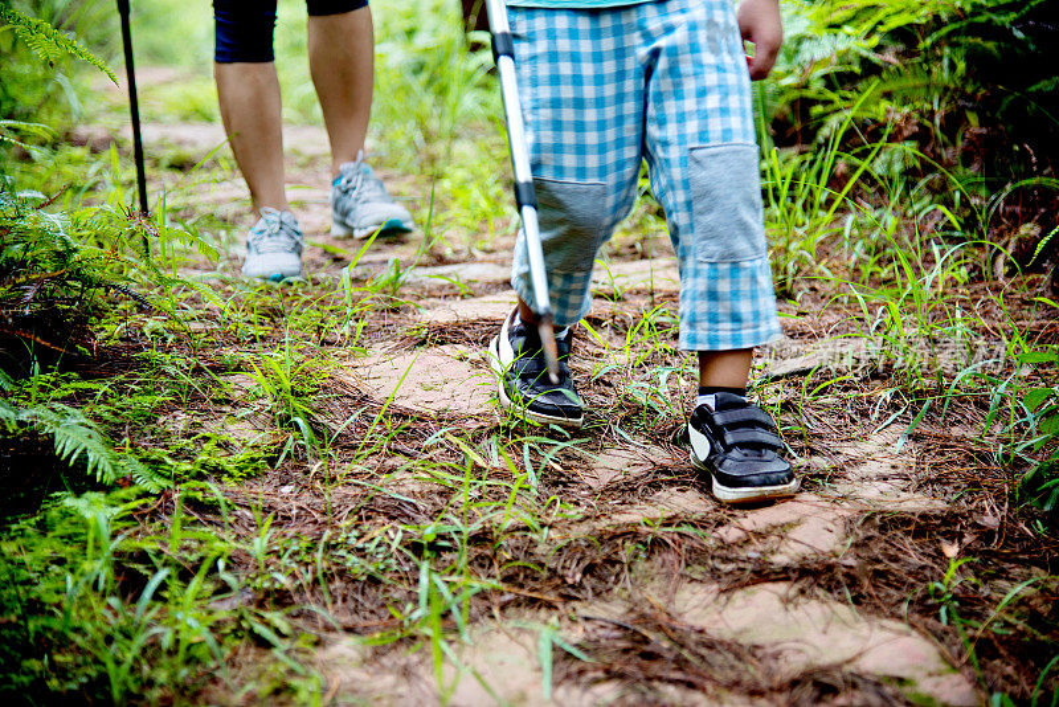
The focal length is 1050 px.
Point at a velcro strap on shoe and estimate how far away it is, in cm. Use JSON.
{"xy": [744, 417], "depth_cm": 118.8}
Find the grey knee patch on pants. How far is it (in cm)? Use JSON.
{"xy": [727, 203], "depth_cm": 114.6}
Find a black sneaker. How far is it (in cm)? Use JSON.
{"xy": [534, 376], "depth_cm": 134.8}
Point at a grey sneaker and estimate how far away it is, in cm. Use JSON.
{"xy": [364, 204], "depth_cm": 190.9}
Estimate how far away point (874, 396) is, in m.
1.38
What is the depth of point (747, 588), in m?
1.03
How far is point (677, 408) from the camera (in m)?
1.35
